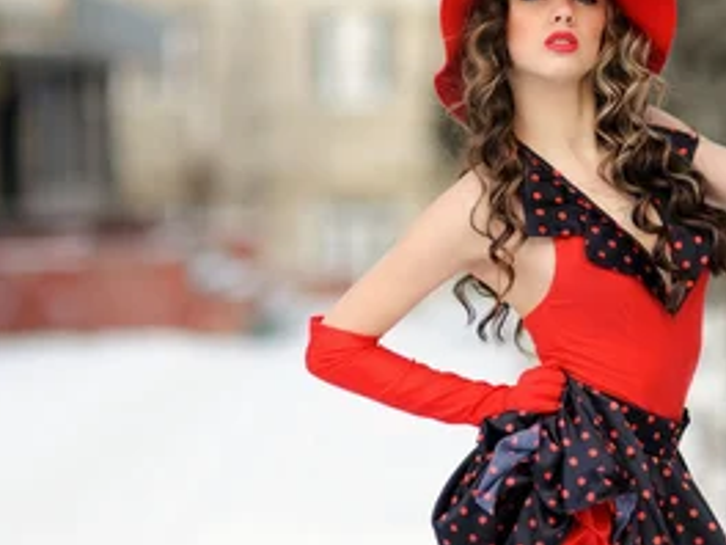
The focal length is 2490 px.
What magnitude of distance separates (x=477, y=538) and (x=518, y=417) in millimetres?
186

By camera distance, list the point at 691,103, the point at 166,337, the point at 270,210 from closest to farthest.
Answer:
the point at 691,103
the point at 166,337
the point at 270,210

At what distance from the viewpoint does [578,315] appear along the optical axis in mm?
3635

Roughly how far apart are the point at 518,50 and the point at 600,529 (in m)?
0.74

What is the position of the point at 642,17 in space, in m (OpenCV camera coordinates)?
(0.43, -0.39, 3.83)

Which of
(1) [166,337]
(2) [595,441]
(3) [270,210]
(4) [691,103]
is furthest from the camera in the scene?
(3) [270,210]

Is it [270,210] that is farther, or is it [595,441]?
[270,210]

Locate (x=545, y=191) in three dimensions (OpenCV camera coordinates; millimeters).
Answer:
(273, -121, 3707)

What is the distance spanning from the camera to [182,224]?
35847 millimetres

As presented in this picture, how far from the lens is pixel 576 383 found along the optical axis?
363cm

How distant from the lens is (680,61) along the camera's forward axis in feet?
39.2

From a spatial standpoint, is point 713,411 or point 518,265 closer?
point 518,265

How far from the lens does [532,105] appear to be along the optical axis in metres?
3.82

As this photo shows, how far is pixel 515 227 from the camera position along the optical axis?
366cm

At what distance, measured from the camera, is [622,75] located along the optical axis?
12.5ft

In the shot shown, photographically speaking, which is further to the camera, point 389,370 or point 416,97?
point 416,97

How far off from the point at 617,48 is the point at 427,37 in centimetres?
3662

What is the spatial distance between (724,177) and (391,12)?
36.7 m

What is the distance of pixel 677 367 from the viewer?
12.1 feet

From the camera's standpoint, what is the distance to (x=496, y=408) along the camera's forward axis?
3664 millimetres

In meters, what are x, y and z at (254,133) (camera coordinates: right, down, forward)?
(-1.73, -2.21, 39.67)

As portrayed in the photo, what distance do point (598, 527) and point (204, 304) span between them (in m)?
18.5

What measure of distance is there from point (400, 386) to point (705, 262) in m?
0.49
